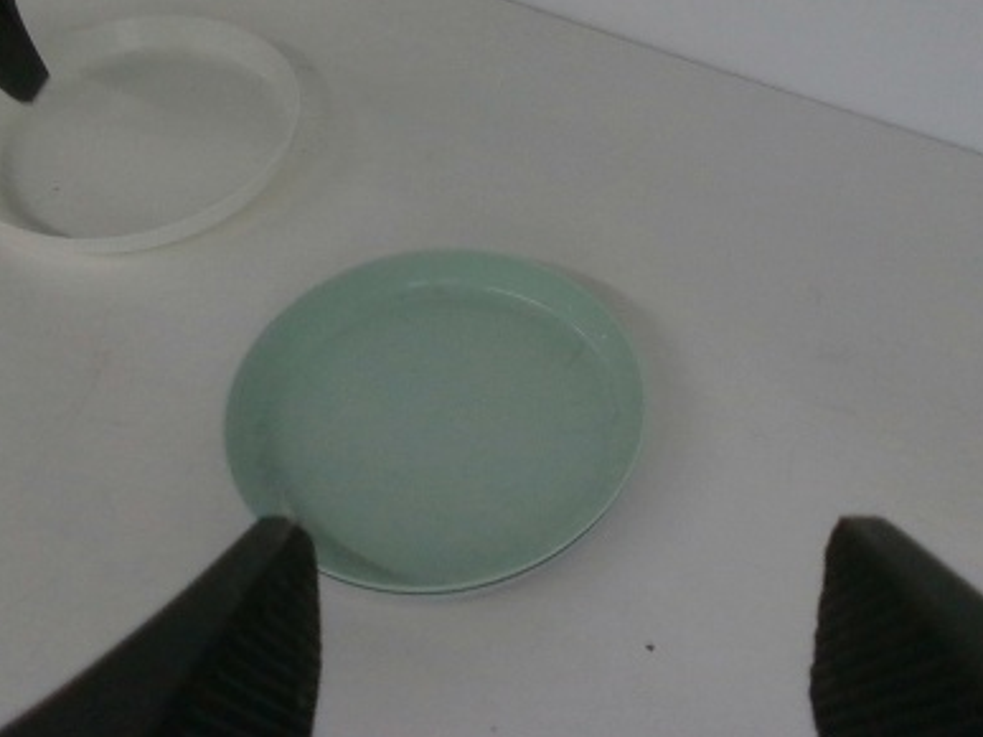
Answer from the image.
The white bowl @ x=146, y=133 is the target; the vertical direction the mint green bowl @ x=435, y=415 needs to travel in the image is up.
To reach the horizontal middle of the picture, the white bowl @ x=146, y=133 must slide right.
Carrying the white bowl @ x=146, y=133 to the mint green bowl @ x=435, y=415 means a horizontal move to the right in the frame.
